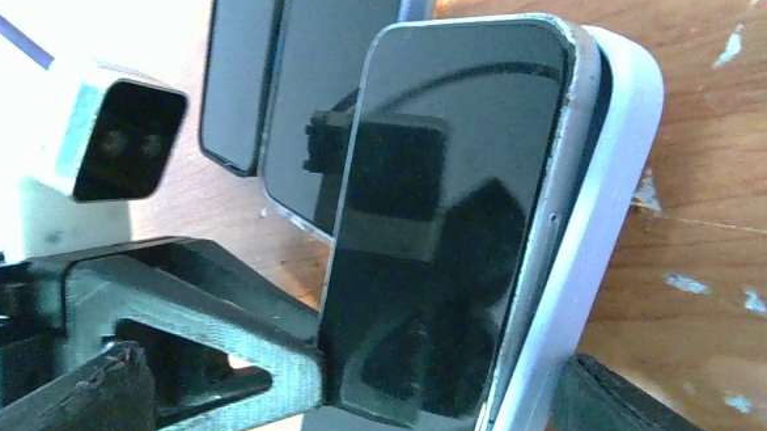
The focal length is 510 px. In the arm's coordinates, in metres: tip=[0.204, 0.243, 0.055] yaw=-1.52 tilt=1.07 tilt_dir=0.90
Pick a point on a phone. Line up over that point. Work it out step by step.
Phone: at (481, 112)
Spot straight below the gripper: (431, 358)
Offset right in the image ≈ 0.018 m
Offset up in the image ≈ 0.047 m
Image right, in the arm's axes = (cos(yaw), sin(yaw)) = (cos(-1.52), sin(-1.52)) = (0.051, -0.999)
Image up, in the arm's axes = (-sin(yaw), cos(yaw)) = (0.999, 0.051)
Move = offset right · image right + offset up · image up = 0.018 · (0.051, -0.999) + 0.047 · (0.999, 0.051) = (0.048, -0.016) m
Target = tip + move = (0.204, 0.243) + (0.048, -0.016) = (0.252, 0.227) m
Distance to move = √(0.048² + (-0.016)²) = 0.051 m
Already lined up (within 0.02 m)? 0.051 ≥ 0.02, so no
